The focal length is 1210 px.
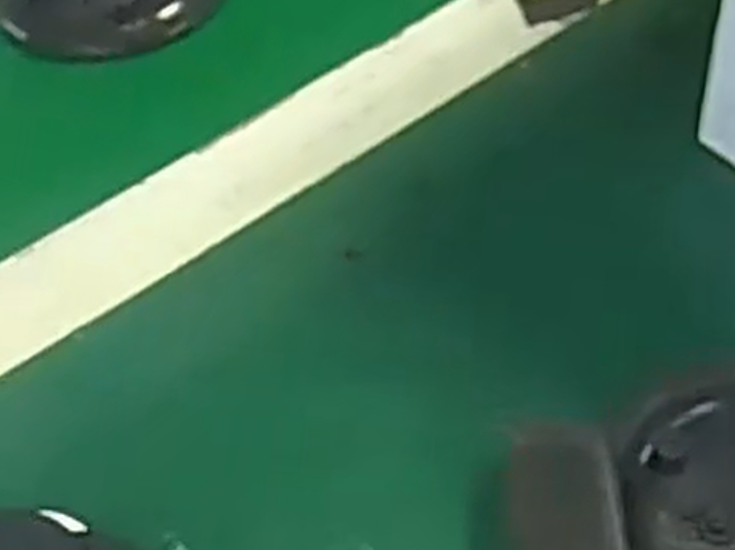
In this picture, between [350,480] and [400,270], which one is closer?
[350,480]

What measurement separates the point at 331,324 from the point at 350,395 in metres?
0.022

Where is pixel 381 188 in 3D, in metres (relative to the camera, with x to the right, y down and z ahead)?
(0.004, -0.026, 0.363)

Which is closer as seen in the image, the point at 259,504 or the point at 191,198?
the point at 259,504

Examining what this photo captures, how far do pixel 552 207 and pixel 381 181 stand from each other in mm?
52

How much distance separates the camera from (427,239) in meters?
0.354

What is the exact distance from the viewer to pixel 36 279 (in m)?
0.347

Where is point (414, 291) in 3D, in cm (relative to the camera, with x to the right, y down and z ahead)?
(1.4, 0.4, 34.7)

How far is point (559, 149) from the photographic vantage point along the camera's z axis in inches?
14.58

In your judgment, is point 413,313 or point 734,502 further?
point 413,313

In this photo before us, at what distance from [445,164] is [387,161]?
0.71 inches

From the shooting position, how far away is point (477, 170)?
36.6 centimetres

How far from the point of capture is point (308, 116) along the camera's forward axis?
1.259ft

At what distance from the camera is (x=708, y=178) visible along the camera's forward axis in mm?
359

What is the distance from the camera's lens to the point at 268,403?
12.97 inches

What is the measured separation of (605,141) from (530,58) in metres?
0.043

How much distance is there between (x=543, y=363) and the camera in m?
0.338

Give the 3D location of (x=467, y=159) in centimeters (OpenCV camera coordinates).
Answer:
(3.1, -3.6, 36.9)

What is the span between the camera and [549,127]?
374mm

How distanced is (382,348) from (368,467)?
0.116 ft

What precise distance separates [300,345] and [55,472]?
7.3 centimetres
